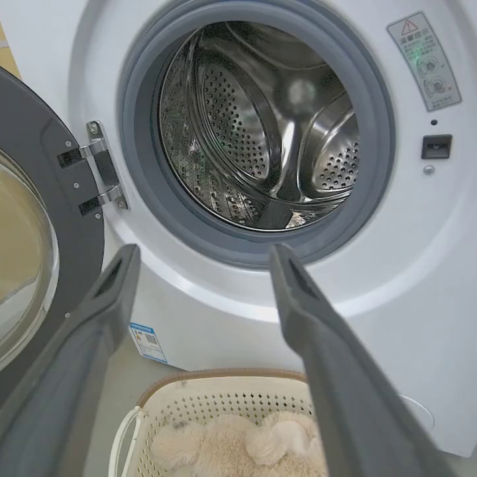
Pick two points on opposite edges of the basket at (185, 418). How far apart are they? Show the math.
Actual span ~ 27.8 cm
Edges: (111, 449), (295, 373)
Span in the image = sqrt((295 - 111)**2 + (449 - 373)**2) = 199 px
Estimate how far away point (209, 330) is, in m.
0.562
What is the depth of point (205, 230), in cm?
50.5
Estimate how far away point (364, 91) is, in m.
0.288
